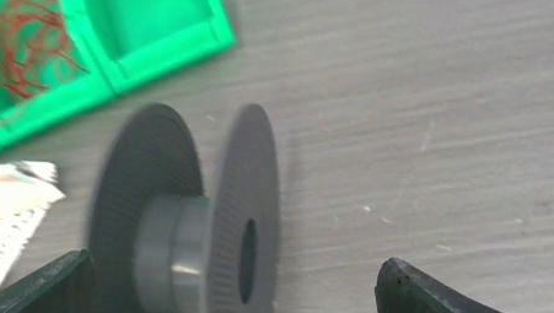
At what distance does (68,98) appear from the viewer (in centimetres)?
48.0

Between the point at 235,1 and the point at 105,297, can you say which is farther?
the point at 235,1

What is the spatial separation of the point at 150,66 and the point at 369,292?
10.78 inches

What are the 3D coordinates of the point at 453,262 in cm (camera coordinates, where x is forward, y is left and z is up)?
(41.7, -13.7, -8.3)

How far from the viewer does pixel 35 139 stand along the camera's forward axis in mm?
516

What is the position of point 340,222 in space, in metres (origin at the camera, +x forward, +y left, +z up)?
(0.442, -0.052, -0.056)

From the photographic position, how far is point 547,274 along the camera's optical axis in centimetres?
40.4

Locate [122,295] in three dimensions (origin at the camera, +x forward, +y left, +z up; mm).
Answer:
(293, 89, -79)

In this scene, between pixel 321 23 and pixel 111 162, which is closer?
pixel 111 162

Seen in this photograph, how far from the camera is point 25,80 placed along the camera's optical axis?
53.3 cm

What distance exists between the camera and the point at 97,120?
1.683 ft

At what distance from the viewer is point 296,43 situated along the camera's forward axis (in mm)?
511

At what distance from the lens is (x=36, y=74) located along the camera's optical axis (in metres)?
0.54

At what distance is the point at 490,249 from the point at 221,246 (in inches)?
9.59

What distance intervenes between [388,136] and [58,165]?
31.0 centimetres

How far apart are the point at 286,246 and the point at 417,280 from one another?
323 mm

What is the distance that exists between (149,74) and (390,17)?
22.6 centimetres

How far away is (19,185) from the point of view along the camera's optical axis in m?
0.47

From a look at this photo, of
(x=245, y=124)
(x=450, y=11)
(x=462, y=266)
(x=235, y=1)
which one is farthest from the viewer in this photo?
(x=235, y=1)

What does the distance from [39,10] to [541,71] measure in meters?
0.49

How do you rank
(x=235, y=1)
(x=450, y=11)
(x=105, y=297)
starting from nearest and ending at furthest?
(x=105, y=297) < (x=450, y=11) < (x=235, y=1)

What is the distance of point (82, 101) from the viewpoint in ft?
1.59
